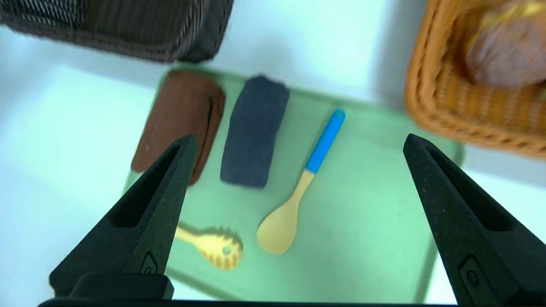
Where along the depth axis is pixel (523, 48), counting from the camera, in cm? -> Approx. 22.4cm.
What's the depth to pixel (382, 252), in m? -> Approx. 0.300m.
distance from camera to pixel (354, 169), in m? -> Approx. 0.321m.
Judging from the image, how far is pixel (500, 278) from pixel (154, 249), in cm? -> Approx. 9.4cm.
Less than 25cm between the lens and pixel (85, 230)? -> Nope.
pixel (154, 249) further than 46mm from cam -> Yep.
